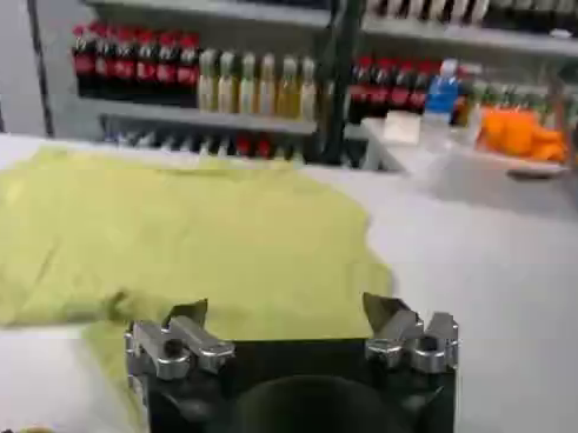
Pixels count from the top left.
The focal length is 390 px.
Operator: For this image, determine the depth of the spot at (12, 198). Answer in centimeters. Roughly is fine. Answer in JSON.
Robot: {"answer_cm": 44}
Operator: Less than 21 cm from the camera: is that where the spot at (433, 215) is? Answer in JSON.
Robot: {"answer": false}
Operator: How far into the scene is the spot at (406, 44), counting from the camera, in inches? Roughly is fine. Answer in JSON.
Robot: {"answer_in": 51}
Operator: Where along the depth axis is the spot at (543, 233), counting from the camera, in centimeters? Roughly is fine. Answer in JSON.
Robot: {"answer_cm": 49}
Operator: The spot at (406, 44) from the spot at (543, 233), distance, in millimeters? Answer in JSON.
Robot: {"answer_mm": 1012}
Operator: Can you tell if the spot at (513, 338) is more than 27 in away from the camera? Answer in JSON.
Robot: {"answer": false}
